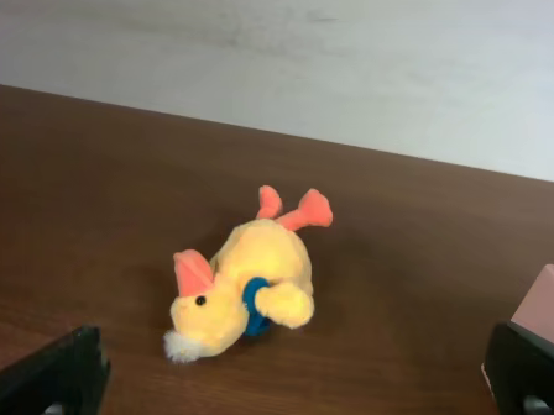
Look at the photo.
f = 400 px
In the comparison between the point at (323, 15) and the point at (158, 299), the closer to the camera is the point at (158, 299).
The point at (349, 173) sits 53.4 cm from the camera.
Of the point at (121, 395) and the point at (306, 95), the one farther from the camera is the point at (306, 95).
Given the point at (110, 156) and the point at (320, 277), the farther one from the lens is the point at (110, 156).
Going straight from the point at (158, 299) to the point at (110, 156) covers 25.3 cm.
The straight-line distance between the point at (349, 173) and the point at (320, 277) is 21.7 cm.
